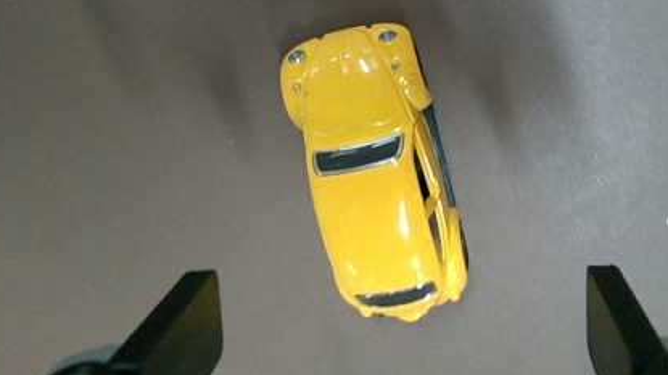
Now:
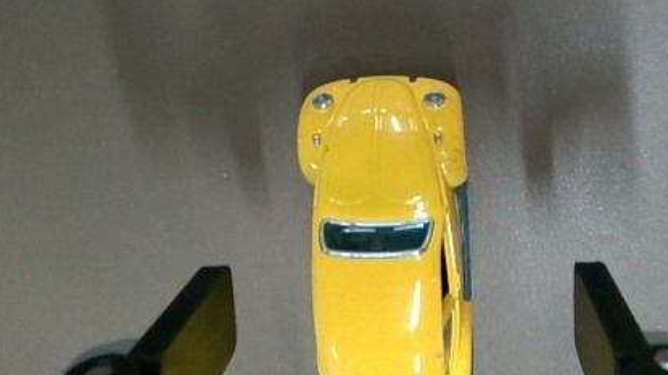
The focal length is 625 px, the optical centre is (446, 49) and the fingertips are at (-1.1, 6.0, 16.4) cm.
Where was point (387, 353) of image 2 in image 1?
[387, 251]
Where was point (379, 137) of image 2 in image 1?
[347, 77]
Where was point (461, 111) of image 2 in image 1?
[411, 43]
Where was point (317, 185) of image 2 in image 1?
[305, 126]
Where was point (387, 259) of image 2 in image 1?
[370, 170]
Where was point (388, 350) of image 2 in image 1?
[387, 247]
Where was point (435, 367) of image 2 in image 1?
[429, 255]
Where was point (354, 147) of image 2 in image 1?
[329, 88]
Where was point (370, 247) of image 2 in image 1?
[355, 164]
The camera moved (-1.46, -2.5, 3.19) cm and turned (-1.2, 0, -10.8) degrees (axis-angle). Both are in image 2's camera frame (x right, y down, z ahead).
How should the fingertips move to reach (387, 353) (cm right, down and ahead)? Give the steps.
Match in image 1: (387, 251)
Lens distortion: small
Without the rotation = (387, 251) rotated by (1.2, 0, 10.8) degrees = (352, 222)
Disparity in y = 222 − 353 = -131 px
Pixels from centre = 222 − 49 = 173 px
Depth = (focal length × move down − pixels from centre × move ahead) ÷ disparity = (625 × (-2.5) − 173 × 3.19) ÷ (-131) = (-1562.5 − 551.87) ÷ (-131) = -2114.37 ÷ (-131) = 16.1 cm
Right of the camera = (x − centre x) × depth ÷ focal length = (387 − 446) × 16.1 ÷ 625 = -1.5 cm
Down from the camera = (y − centre y) × depth ÷ focal length = (353 − 49) × 16.1 ÷ 625 = 7.8 cm
From the fingertips = (right, down, depth) − fingertips = (-1.5, 7.8, 16.1) − (-1.1, 6.0, 16.4) = (-0.4, 1.8, -0.3) cm
If I closed now, would that point be between the fingertips? no
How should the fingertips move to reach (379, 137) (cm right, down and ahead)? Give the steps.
Match in image 1: (347, 77)
Lens distortion: small
Without the rotation = (347, 77) rotated by (1.2, 0, 10.8) degrees = (345, 45)
Disparity in y = 45 − 137 = -92 px
Pixels from centre = 45 − 49 = -4 px
Depth = (focal length × move down − pixels from centre × move ahead) ÷ disparity = (625 × (-2.5) − (-4) × 3.19) ÷ (-92) = (-1562.5 − (-12.76)) ÷ (-92) = -1549.74 ÷ (-92) = 16.8 cm
Right of the camera = (x − centre x) × depth ÷ focal length = (379 − 446) × 16.8 ÷ 625 = -1.8 cm
Down from the camera = (y − centre y) × depth ÷ focal length = (137 − 49) × 16.8 ÷ 625 = 2.4 cm
From the fingertips = (right, down, depth) − fingertips = (-1.8, 2.4, 16.8) − (-1.1, 6.0, 16.4) = (-0.7, -3.6, 0.4) cm
If I closed now, would that point be between the fingertips? no
